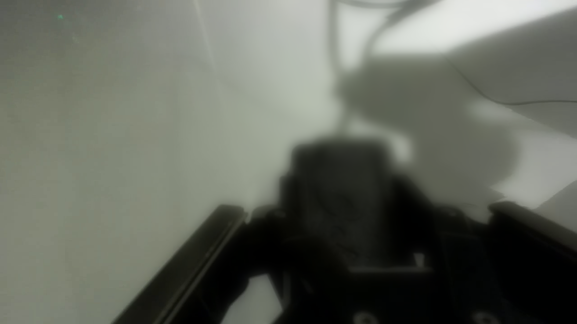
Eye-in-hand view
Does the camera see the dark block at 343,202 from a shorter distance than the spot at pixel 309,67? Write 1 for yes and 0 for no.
1
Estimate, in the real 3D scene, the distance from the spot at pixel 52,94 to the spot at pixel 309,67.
Measured in 3D, the distance from the spot at pixel 52,94 to the spot at pixel 309,67 is 24.0cm.
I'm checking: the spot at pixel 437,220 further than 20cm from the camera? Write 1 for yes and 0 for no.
0
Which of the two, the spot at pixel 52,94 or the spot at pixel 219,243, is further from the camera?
Of the pair the spot at pixel 52,94 and the spot at pixel 219,243, the one farther out is the spot at pixel 52,94.
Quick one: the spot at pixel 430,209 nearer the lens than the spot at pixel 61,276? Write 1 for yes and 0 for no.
1
